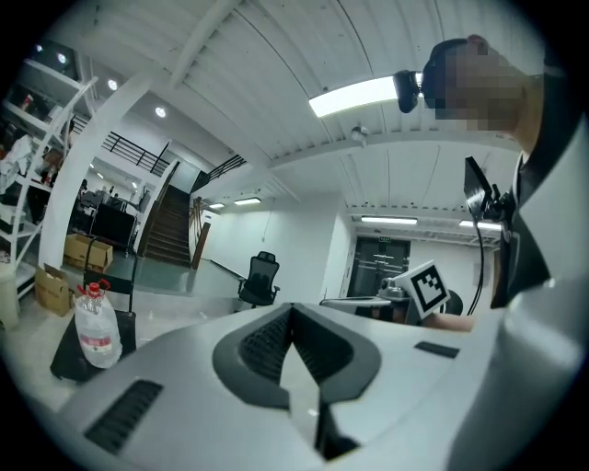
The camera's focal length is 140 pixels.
Tell me the distance from the viewpoint to the surface at [337, 214]. Roughly is fine.
9 feet
Distance of the surface at [282, 228] from the lens? Roughly is fine.
11 feet
So how far away from us is the surface at [376, 236] in this picture? Roughly is fine.
14 feet
Could you check if the surface at [412, 285] is closer to the camera than 0.24 feet? Answer yes or no.
no
